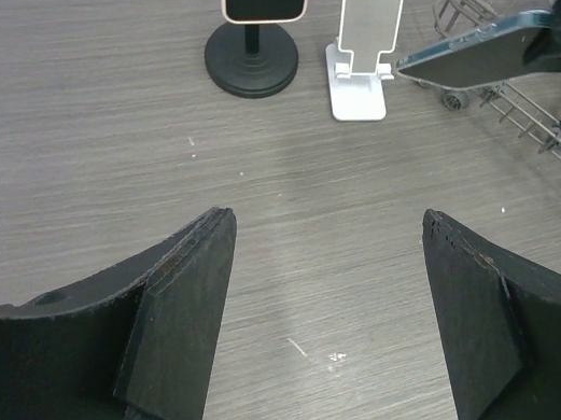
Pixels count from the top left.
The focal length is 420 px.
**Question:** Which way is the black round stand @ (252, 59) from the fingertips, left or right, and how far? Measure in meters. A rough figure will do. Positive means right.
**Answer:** -0.09

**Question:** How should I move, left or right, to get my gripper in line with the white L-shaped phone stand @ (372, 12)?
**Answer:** right

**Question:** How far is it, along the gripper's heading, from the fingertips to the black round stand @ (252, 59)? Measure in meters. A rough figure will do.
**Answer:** 0.33

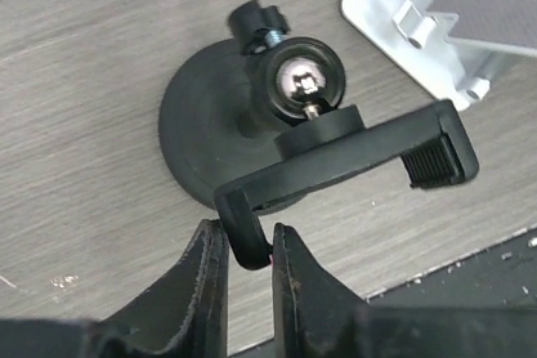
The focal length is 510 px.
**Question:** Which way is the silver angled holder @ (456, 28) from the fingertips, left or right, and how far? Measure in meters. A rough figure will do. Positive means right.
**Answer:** 0.11

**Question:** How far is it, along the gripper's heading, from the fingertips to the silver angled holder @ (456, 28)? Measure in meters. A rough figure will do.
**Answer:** 0.15

